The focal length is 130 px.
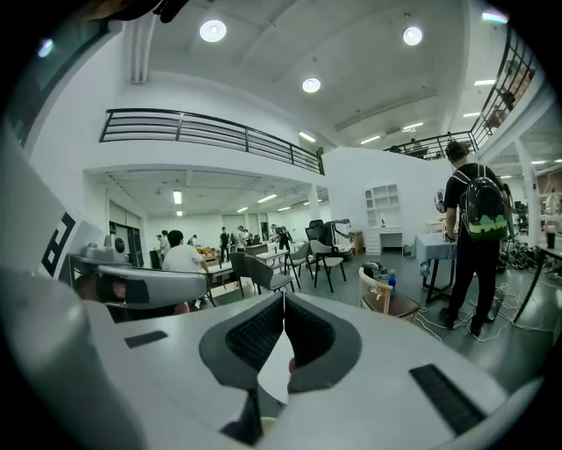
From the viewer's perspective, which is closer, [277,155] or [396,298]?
[396,298]

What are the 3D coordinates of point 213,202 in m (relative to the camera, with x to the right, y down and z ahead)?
(-2.950, -0.993, 5.089)

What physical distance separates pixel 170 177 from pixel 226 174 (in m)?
1.448

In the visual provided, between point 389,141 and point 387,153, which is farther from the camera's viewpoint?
point 389,141

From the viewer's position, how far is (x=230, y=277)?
260.9cm

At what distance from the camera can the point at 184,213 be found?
495.0cm

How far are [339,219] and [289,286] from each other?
321.2 centimetres

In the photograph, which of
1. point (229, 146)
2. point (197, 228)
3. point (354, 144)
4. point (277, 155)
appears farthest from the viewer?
point (354, 144)

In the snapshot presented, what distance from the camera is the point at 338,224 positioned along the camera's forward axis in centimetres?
345.8

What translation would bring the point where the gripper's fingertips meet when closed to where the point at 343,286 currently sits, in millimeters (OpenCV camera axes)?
(1007, 974, 1928)

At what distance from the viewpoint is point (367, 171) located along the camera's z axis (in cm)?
368.6

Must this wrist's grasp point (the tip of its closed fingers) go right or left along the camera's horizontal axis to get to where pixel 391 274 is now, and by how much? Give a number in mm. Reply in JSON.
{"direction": "right", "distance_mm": 903}

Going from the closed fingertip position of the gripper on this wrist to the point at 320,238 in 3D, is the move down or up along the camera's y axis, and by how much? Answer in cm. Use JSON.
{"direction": "down", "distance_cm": 23.4}

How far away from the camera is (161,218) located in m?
4.527

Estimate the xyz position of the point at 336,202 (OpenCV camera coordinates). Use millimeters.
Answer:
(1889, -869, 4611)

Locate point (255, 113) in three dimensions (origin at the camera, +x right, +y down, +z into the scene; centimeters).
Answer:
(-93.3, -353.6, 338.1)

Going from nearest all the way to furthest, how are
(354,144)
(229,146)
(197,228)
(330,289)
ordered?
(330,289) → (229,146) → (197,228) → (354,144)

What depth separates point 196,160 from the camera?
6.798 feet

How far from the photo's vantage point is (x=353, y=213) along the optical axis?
414.7cm

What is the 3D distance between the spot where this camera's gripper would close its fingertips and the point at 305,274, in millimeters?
2990

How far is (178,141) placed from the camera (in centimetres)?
182.1

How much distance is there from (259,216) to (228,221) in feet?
4.804

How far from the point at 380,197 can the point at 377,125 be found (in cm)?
548.5

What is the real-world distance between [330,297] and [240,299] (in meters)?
1.487

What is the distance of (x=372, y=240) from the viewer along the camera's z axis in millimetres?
3421

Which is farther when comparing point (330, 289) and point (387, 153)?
point (387, 153)

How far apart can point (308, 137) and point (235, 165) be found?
5.479 metres
